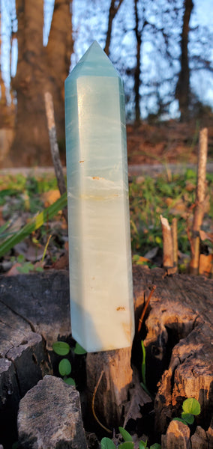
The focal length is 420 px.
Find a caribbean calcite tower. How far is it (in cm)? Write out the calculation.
Pixel: (99, 206)
Edges: (92, 44), (103, 349)
Apparent size = √((103 − 92)² + (349 − 44)²) = 305 px
Physical size ≈ 14.3 cm
Distance = focal length × physical size / apparent size = 420 × 14.3 / 305 = 19.7 cm
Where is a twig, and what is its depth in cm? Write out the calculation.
Pixel: (55, 147)
Edges: (46, 92), (67, 222)
Apparent size = √((67 − 46)² + (222 − 92)²) = 132 px
Physical size ≈ 10.0 cm
Distance = focal length × physical size / apparent size = 420 × 10.0 / 132 = 31.8 cm
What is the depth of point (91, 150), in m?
0.193
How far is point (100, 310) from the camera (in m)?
0.202
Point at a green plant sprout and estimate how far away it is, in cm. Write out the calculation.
Pixel: (127, 442)
Edges: (101, 441), (160, 444)
Apparent size = √((160 − 101)² + (444 − 441)²) = 59 px
Physical size ≈ 2.4 cm
Distance = focal length × physical size / apparent size = 420 × 2.4 / 59 = 17.1 cm
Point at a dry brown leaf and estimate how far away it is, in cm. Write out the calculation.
Pixel: (135, 400)
Edges: (124, 426), (134, 369)
Apparent size = √((134 − 124)² + (426 − 369)²) = 58 px
Physical size ≈ 3.0 cm
Distance = focal length × physical size / apparent size = 420 × 3.0 / 58 = 21.7 cm
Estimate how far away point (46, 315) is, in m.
0.237
